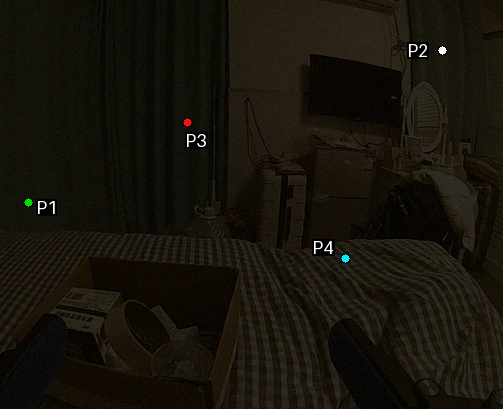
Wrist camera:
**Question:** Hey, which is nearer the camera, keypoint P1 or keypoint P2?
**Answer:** Keypoint P1.

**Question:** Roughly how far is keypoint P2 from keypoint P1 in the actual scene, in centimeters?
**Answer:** 300 cm.

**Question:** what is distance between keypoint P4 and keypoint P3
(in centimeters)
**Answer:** 183 cm.

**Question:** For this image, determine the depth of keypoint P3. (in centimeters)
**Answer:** 221 cm.

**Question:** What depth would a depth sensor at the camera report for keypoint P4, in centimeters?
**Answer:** 64 cm.

